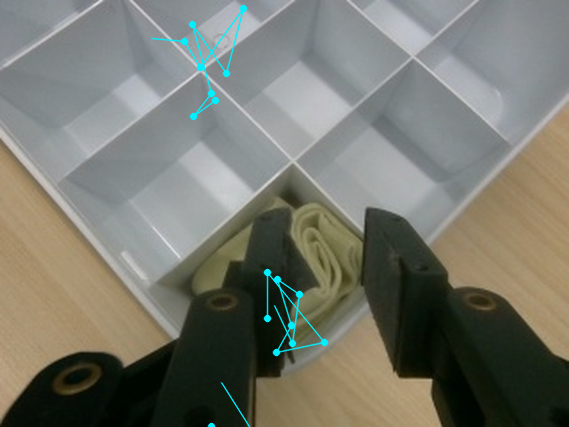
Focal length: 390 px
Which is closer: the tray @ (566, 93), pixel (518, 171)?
tray @ (566, 93)
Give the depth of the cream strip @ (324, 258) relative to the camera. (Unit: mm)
162
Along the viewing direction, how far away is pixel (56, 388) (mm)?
54
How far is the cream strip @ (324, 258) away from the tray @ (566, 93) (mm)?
119
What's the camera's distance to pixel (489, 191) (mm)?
224
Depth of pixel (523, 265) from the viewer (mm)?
214
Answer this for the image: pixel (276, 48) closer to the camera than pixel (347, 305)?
No.
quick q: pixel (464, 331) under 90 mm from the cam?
Yes.
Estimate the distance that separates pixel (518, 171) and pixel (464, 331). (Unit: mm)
205
